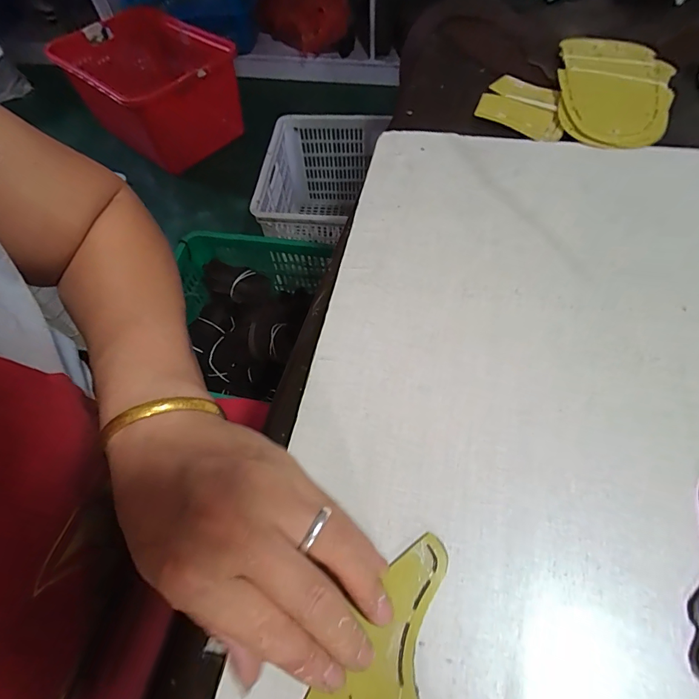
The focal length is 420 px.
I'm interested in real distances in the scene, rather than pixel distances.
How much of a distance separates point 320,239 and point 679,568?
3.100 feet

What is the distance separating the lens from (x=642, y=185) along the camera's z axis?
0.347 metres

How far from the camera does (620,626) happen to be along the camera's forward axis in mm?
193

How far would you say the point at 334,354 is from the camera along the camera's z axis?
27.3 centimetres

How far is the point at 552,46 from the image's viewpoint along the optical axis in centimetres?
47.2

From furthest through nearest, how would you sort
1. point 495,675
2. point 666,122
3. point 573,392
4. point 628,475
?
point 666,122, point 573,392, point 628,475, point 495,675

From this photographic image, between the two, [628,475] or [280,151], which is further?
[280,151]

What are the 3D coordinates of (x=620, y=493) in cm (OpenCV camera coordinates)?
(14.4, 7.7, 22.2)

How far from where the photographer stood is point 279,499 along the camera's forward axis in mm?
178

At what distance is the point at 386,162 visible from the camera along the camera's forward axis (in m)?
0.378

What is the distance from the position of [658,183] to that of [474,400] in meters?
0.266

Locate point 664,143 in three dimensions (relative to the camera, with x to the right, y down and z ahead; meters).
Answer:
(0.280, -0.183, 0.370)

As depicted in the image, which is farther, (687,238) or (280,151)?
(280,151)

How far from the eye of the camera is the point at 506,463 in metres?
0.235

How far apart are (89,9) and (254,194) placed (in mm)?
1679

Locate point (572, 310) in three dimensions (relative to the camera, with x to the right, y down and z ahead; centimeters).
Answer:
(15.2, -2.7, 28.4)

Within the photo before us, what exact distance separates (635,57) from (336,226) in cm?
67.1

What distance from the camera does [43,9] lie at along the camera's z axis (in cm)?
199.6

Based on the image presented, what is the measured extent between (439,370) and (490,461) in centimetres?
6.3

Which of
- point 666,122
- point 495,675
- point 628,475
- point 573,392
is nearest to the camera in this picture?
point 495,675

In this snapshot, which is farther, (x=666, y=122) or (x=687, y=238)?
(x=666, y=122)

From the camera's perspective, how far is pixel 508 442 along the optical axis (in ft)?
0.790

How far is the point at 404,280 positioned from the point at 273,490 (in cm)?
18.6
